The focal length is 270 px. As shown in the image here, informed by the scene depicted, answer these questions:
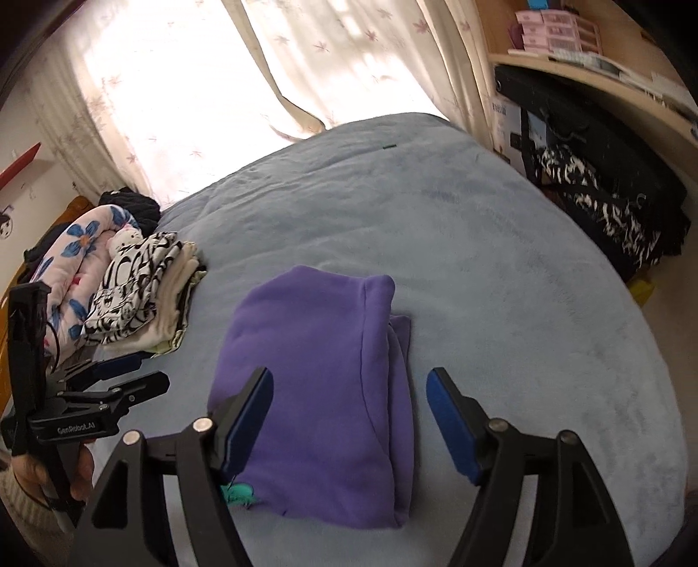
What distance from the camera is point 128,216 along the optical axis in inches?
32.08

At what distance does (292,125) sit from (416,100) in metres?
0.545

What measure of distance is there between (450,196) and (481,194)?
63mm

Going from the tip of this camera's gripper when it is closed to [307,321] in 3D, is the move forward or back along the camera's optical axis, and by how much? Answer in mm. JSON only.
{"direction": "forward", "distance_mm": 155}

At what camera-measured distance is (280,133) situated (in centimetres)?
97.7

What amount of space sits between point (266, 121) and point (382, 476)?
1.233m

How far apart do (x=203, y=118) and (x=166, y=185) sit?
410 millimetres

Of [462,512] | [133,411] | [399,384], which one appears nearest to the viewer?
[462,512]

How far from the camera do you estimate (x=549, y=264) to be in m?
0.313

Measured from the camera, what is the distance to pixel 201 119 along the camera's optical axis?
2.795 feet

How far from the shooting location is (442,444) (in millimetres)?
238

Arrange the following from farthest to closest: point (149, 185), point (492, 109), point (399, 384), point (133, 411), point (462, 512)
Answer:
point (149, 185), point (492, 109), point (133, 411), point (399, 384), point (462, 512)

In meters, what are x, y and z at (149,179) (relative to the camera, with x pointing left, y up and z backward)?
(1.044, 0.628, -0.995)

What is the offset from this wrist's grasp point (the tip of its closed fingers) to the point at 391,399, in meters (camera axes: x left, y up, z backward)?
(-0.043, -0.072, -0.145)

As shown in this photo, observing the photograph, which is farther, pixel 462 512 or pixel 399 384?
pixel 399 384

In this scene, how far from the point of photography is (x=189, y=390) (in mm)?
394

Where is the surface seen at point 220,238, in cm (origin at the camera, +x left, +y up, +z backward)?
(35.9, 17.0, -66.5)

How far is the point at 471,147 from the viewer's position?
0.562 metres

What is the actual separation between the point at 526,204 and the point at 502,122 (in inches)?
29.95

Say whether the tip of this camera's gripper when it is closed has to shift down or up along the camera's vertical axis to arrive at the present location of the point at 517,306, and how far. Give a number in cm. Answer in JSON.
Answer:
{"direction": "up", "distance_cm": 2.8}

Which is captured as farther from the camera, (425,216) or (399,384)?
(425,216)

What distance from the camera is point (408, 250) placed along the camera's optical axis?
1.395 ft

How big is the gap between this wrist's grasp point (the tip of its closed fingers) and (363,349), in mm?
131

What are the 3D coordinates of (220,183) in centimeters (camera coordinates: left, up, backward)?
(59.6, 53.2, -103.7)

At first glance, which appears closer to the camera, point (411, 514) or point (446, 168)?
point (411, 514)

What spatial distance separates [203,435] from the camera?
0.222 ft

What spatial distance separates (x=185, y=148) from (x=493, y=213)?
1.287 m
